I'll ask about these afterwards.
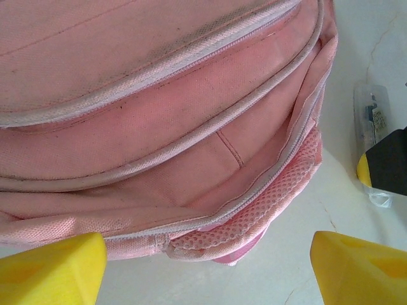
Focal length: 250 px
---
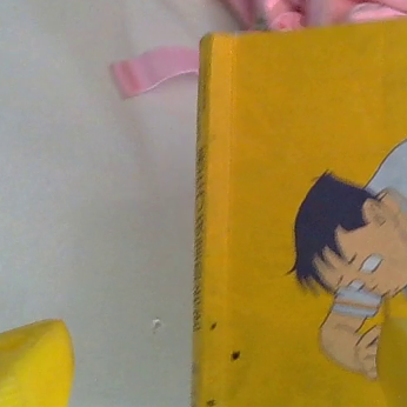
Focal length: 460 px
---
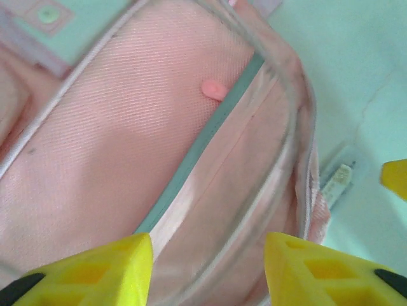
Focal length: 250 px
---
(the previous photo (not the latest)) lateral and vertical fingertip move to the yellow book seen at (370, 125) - Right: 45 mm, then up: 21 mm.
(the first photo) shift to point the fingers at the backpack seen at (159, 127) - Left: 24 mm, then up: 28 mm.
